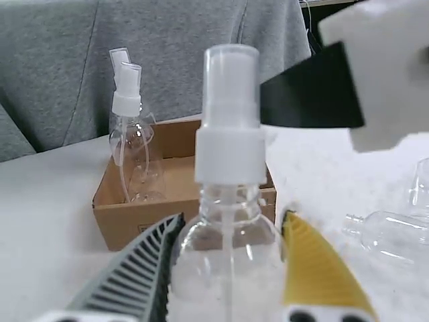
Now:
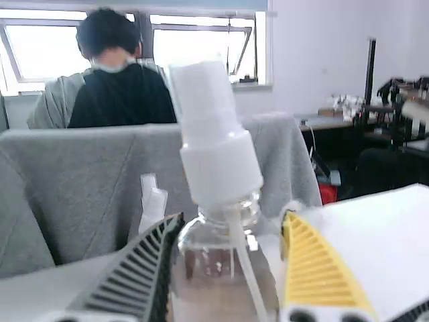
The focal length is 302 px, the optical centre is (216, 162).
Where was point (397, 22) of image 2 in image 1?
out of view
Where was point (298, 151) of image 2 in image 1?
[294, 24]
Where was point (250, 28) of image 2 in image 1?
out of view
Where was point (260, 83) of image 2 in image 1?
out of view
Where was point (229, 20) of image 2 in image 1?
out of view
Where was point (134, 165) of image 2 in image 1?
[102, 40]
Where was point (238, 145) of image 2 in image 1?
moved
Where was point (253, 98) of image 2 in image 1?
out of view
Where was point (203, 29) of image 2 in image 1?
out of view
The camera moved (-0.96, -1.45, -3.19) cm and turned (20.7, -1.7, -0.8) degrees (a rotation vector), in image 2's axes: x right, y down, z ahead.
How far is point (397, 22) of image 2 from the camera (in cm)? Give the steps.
Same point in image 1: out of view, so can't triangulate
Depth by eye ≈ 289.3 cm
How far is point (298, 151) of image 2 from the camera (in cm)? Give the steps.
Same point in image 1: (294, 24)
Lens distortion: small
With the camera's turn undone = (294, 24) rotated by (-20.7, 1.7, 0.8) degrees = (297, 142)
Parallax in y = 142 - 151 = -9 px, too small to triangulate
Depth by eye ≈ 56.6 cm
